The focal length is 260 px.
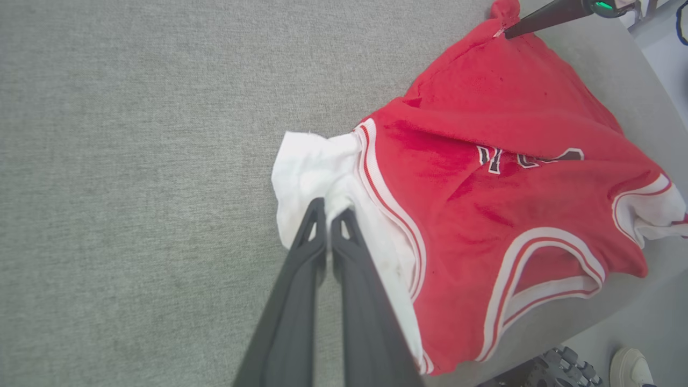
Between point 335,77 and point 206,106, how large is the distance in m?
0.095

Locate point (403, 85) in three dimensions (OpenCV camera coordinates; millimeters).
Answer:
(52, -85, 222)

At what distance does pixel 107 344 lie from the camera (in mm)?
129

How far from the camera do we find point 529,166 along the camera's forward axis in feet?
0.772

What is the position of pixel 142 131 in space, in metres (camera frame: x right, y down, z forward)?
(-0.121, -0.033, 0.156)

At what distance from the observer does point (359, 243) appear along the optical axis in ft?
0.264

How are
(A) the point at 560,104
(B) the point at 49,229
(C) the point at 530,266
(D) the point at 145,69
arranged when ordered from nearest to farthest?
(B) the point at 49,229 → (D) the point at 145,69 → (C) the point at 530,266 → (A) the point at 560,104

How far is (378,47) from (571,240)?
9.50 inches

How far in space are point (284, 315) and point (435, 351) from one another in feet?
0.536

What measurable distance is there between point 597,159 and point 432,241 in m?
0.217

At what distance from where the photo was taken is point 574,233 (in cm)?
23.1

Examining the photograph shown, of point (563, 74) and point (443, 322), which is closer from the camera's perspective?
point (443, 322)

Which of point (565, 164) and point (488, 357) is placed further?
point (565, 164)

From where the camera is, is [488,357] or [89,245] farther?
[488,357]

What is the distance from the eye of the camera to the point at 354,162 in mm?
179

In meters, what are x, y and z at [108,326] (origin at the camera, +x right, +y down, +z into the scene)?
(-0.121, 0.073, 0.130)

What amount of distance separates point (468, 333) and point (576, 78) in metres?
0.328

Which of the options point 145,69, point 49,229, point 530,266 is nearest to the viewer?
point 49,229

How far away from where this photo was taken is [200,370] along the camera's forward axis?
13.9 cm

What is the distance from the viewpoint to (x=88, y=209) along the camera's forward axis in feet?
0.455

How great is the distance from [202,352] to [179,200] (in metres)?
0.086

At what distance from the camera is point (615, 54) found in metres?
0.377

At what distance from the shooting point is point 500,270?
202 millimetres
